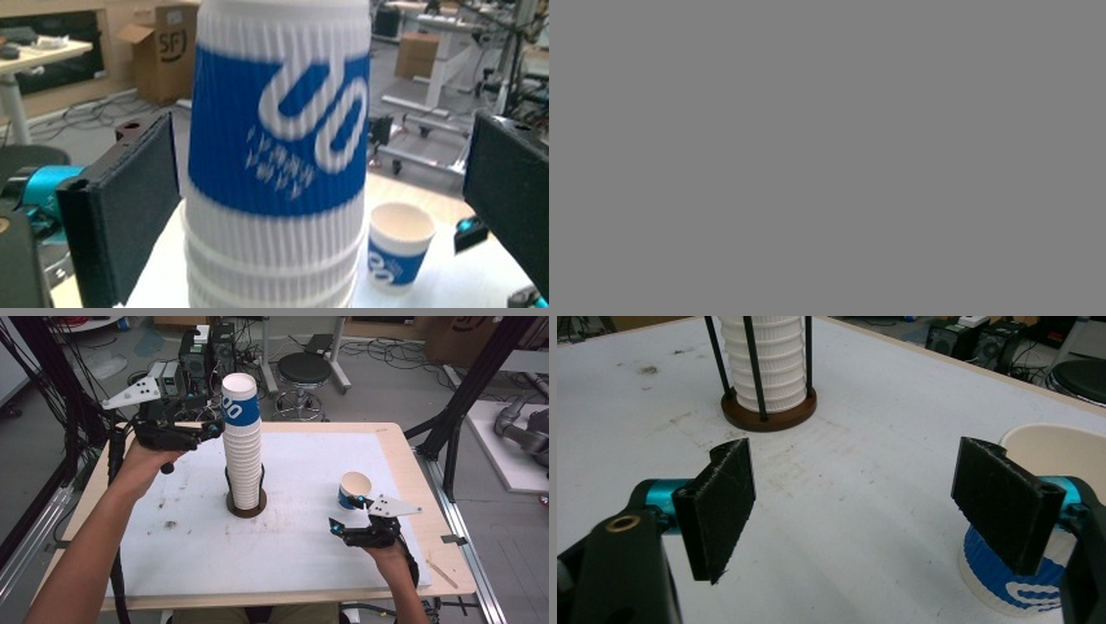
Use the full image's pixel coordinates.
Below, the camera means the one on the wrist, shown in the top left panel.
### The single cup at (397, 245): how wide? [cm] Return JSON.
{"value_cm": 6.6}

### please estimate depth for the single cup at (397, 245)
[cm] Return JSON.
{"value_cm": 42.4}

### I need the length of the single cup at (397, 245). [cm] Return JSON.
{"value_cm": 9.7}

